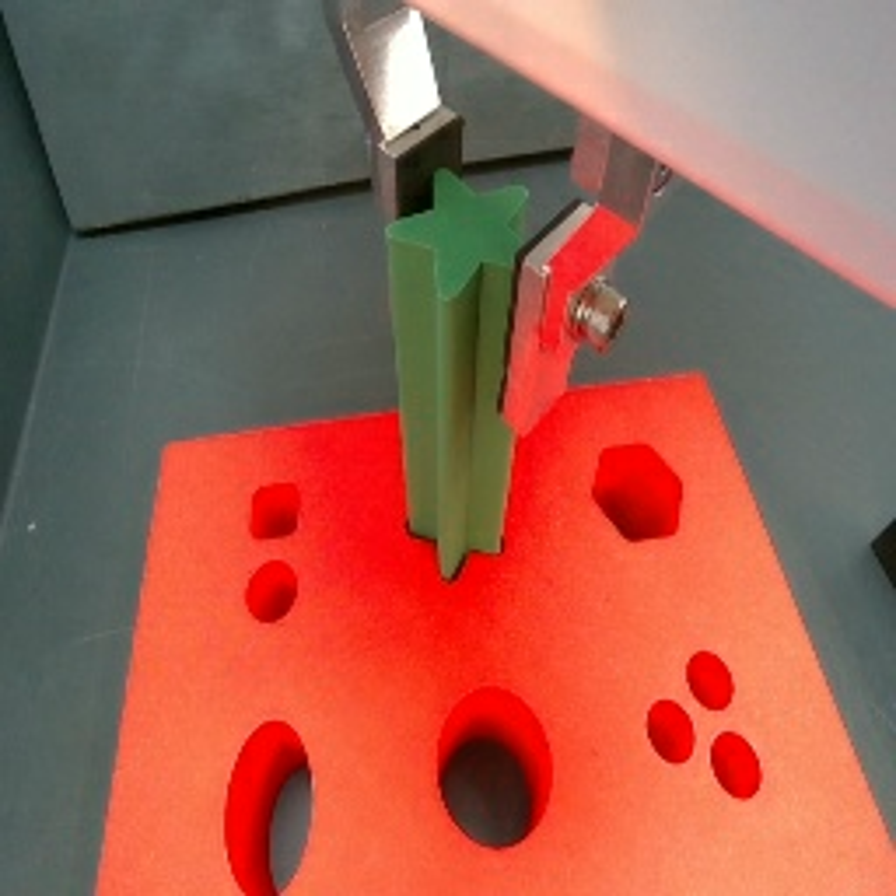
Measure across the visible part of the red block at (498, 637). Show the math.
True size ≈ 22.7 cm
Edges: (138, 637), (806, 637)
Size in pixels = 806 - 138 = 668 px
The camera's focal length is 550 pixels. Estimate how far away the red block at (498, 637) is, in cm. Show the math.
Depth = focal length × true size / size in pixels = 550 × 22.7 / 668 = 18.7 cm
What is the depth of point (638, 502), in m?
0.236
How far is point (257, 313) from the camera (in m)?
0.326
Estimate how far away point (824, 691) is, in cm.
17.3
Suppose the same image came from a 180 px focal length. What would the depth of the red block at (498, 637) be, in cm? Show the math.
Depth = focal length × true size / size in pixels = 180 × 22.7 / 668 = 6.1 cm
